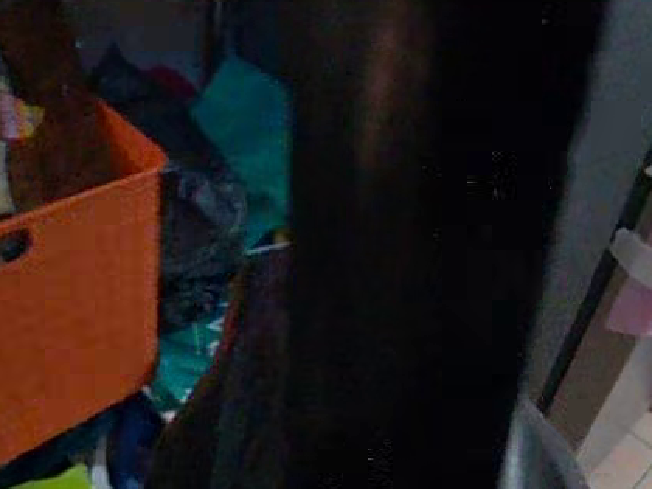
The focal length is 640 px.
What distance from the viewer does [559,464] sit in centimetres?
6.9

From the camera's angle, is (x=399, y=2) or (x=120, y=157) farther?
(x=120, y=157)

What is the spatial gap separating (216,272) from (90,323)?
0.134m

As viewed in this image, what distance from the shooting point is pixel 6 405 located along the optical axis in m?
0.417

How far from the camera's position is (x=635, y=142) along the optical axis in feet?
1.698

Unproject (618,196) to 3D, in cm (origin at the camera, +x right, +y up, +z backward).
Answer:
(24.6, 4.0, -54.5)

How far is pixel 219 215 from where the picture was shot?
50.7 centimetres

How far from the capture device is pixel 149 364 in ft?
1.656

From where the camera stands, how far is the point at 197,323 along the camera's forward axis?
0.544 metres

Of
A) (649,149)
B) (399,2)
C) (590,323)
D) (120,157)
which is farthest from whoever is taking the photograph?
(590,323)

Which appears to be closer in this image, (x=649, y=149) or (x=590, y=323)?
(x=649, y=149)

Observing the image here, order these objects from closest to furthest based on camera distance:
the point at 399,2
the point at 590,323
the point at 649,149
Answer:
the point at 399,2
the point at 649,149
the point at 590,323

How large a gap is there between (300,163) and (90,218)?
1.169ft

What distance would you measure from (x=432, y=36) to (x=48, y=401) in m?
0.462

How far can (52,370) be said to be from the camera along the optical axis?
1.407ft

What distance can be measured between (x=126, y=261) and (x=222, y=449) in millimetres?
376

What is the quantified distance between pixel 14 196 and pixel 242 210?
18.4 centimetres

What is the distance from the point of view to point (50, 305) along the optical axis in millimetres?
399

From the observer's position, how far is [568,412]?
700 mm

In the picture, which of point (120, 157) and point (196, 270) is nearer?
point (120, 157)

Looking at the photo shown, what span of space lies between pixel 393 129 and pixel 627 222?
55.6cm

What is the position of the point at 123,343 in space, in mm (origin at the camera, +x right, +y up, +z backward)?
(-153, -75, -468)

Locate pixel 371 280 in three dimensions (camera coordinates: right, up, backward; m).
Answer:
(0.004, -0.003, -0.056)
